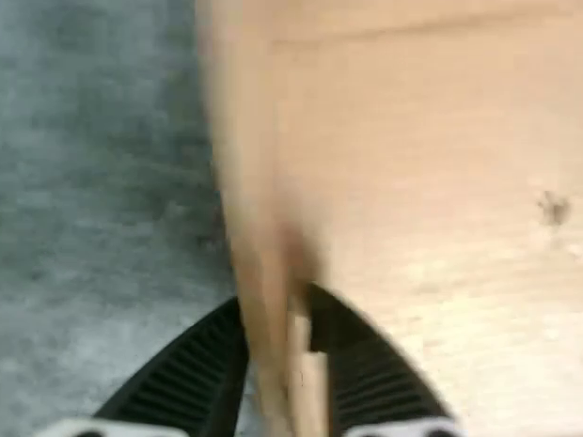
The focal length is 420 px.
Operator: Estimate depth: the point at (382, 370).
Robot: 9.1 centimetres.
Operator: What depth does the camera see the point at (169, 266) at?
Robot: 10.7 centimetres.
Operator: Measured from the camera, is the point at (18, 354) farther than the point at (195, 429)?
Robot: Yes.
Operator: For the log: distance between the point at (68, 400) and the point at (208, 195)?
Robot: 6.8 centimetres.
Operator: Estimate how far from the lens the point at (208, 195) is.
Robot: 10.4 centimetres.
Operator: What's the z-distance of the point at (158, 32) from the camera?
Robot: 9.7 centimetres.
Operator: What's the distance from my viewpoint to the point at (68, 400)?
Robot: 11.4 centimetres.
